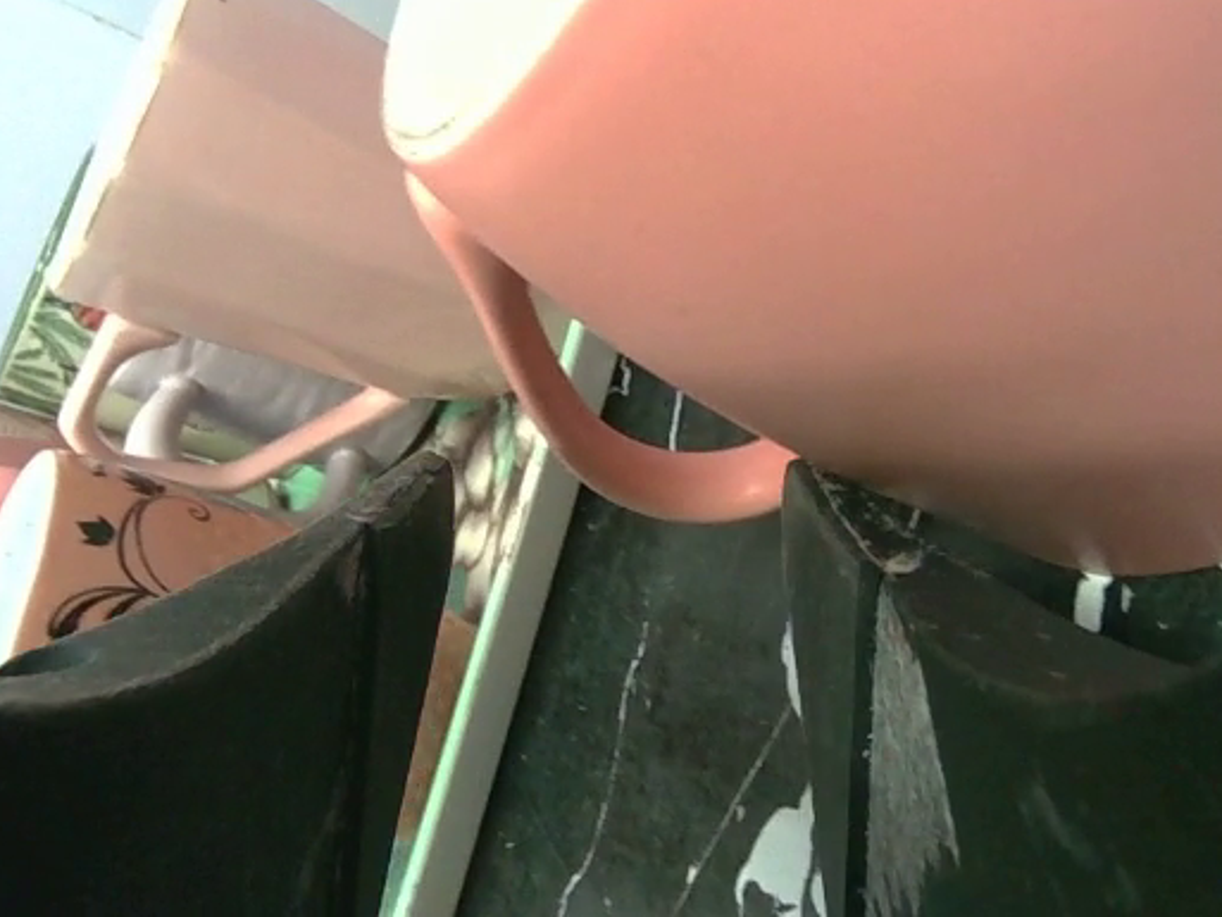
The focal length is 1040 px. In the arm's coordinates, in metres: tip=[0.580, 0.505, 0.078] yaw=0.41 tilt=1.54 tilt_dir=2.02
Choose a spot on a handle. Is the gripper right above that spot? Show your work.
Handle: at (675, 487)
Where the gripper would land: (611, 478)
Gap right in the image ~ 0.005 m
Gap up in the image ~ -0.001 m
Image right, in the arm's axes = (cos(yaw), sin(yaw)) = (cos(0.41), sin(0.41)) = (0.917, 0.399)
Image up, in the arm's axes = (-sin(yaw), cos(yaw)) = (-0.399, 0.917)
Move = gap right * image right + gap up * image up = 0.005 * (0.917, 0.399) + (-0.001) * (-0.399, 0.917) = (0.005, 0.001) m
Target = tip + move = (0.580, 0.505) + (0.005, 0.001) = (0.585, 0.506) m
Length of the move = sqrt(0.005**2 + 0.001**2) = 0.005 m
Lined up (within 0.02 m)? 0.005 < 0.02, so yes
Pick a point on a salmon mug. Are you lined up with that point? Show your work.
Salmon mug: at (899, 89)
Where the gripper would land: (611, 478)
Gap right in the image ~ 0.079 m
Gap up in the image ~ -0.012 m, after correcting for the viewing angle (in raw pixels, the point is above the landing spot)
Image right, in the arm's axes = (cos(yaw), sin(yaw)) = (cos(0.41), sin(0.41)) = (0.917, 0.399)
Image up, in the arm's axes = (-sin(yaw), cos(yaw)) = (-0.399, 0.917)
Move = gap right * image right + gap up * image up = 0.079 * (0.917, 0.399) + (-0.012) * (-0.399, 0.917) = (0.077, 0.021) m
Target = tip + move = (0.580, 0.505) + (0.077, 0.021) = (0.657, 0.526) m
Length of the move = sqrt(0.077**2 + 0.021**2) = 0.080 m
Lined up (within 0.02 m)? 0.080 >= 0.02, so no
